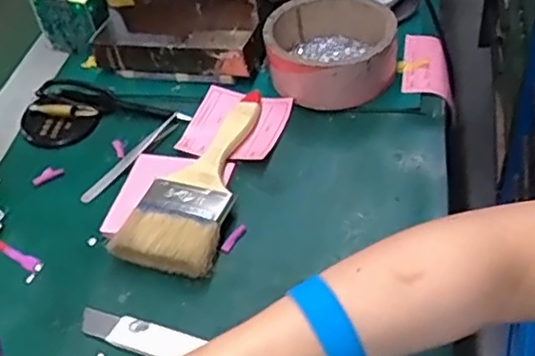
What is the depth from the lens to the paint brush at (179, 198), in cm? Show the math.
Edges: (259, 91), (131, 262)
True size across the line of sight ≈ 17.7 cm
Size in the image = sqrt((259 - 131)^2 + (262 - 91)^2) = 214 px
Focal length ≈ 620 px
Depth = focal length * true size / size in the image = 620 * 17.7 / 214 = 51.3 cm
